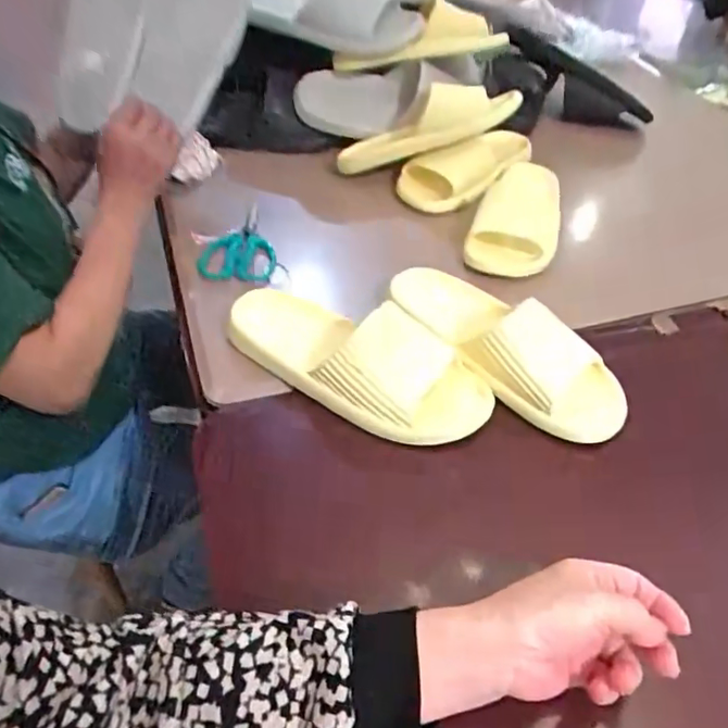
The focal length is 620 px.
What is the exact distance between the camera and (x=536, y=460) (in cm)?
55.1

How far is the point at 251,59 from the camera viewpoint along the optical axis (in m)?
0.826

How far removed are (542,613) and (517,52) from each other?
3.042 ft

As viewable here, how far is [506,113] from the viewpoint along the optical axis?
0.811 meters

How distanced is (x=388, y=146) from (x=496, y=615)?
673 mm

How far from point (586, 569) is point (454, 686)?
10.7cm

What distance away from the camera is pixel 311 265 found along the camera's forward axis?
2.492 ft

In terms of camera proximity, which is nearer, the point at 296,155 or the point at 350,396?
the point at 350,396

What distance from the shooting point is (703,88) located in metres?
1.778

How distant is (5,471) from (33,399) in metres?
0.167

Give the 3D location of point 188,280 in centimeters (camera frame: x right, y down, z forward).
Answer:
(-19.4, -9.2, 68.9)

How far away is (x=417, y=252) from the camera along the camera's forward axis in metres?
0.747

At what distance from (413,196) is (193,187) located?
0.283 m

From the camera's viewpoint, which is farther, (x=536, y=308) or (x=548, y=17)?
(x=548, y=17)

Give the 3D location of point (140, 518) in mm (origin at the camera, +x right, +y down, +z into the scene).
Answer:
(-306, 212, 854)

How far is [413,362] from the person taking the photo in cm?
56.8

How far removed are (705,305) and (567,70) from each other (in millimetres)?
515

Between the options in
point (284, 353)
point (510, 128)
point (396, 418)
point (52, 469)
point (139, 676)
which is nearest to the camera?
point (139, 676)

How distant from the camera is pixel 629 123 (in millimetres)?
1056

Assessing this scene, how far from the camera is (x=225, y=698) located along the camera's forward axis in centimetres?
34.2

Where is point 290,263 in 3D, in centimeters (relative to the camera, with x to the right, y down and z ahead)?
(-9.0, -12.3, 76.6)

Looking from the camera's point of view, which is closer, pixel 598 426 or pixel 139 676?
pixel 139 676

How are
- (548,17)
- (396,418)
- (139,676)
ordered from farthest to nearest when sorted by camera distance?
1. (548,17)
2. (396,418)
3. (139,676)
